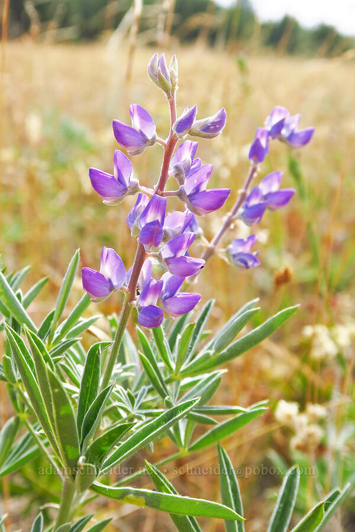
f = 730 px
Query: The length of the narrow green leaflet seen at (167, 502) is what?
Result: 4 cm.
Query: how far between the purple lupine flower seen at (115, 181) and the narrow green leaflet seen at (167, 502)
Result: 8 cm.
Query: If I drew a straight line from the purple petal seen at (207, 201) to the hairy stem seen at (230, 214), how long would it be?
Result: 6 cm.
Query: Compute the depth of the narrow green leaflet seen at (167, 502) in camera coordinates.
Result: 17 cm.
